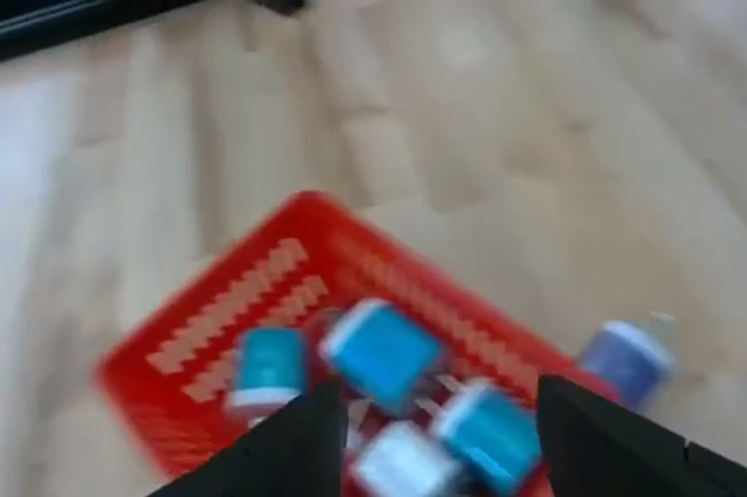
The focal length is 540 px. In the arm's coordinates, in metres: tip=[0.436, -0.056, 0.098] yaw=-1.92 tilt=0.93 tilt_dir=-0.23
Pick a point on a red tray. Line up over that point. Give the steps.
Red tray: pixel (315, 262)
Going straight down, the gripper lands at: (468, 495)
Error right in the image ~ -0.060 m
Error up in the image ~ 0.098 m
Image right, in the arm's axes = (cos(yaw), sin(yaw)) = (cos(-1.92), sin(-1.92)) = (-0.342, -0.940)
Image up, in the arm's axes = (-sin(yaw), cos(yaw)) = (0.940, -0.342)
Move = error right * image right + error up * image up = -0.060 * (-0.342, -0.940) + 0.098 * (0.940, -0.342) = (0.113, 0.023) m
New position = tip + move = (0.436, -0.056) + (0.113, 0.023) = (0.549, -0.033) m
Distance to move = sqrt(0.113**2 + 0.023**2) = 0.115 m
Lined up before the move (within 0.02 m)? 0.115 >= 0.02, so no
